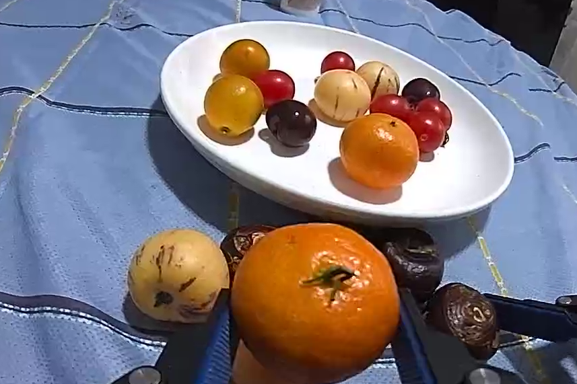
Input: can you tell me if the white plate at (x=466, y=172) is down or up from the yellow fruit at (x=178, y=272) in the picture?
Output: Up
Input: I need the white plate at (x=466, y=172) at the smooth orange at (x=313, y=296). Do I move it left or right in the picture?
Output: Left
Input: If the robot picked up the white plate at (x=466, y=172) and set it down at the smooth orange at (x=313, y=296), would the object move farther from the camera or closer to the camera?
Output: Closer
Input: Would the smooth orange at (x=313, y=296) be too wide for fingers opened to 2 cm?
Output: Yes
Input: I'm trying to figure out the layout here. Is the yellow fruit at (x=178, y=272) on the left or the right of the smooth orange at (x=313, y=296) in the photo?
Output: Left
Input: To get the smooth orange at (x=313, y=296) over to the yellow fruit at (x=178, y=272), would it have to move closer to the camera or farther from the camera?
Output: Farther
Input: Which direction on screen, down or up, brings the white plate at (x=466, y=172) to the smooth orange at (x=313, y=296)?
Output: Down
